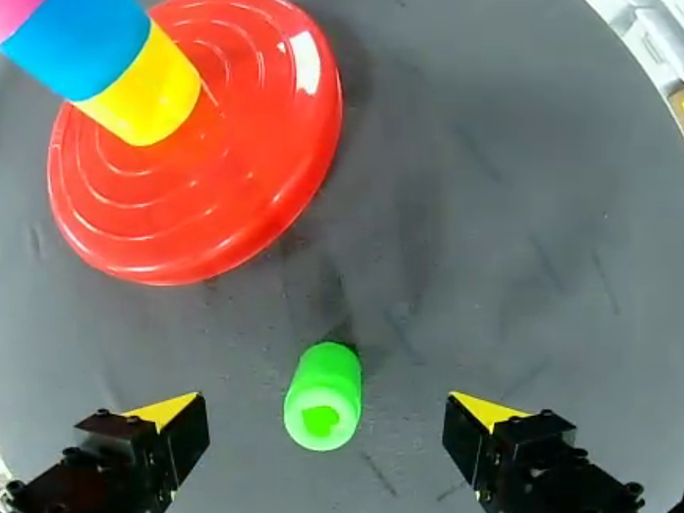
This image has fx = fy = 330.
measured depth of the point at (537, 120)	145 millimetres.
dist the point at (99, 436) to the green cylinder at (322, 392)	65 millimetres.
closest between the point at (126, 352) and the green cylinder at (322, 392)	The green cylinder at (322, 392).
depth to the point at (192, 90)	122 millimetres.
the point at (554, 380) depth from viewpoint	136 millimetres.
